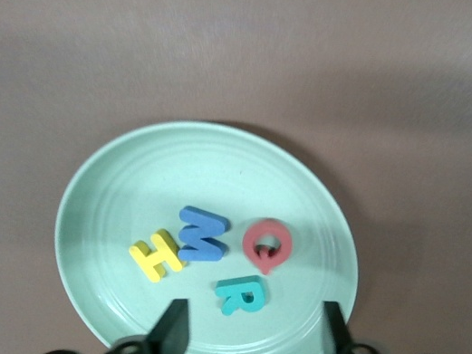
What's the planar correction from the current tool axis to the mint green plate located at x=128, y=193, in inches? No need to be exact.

left: 3 inches, up: 2 inches

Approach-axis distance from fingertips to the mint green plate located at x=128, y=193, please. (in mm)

roughly 73 millimeters

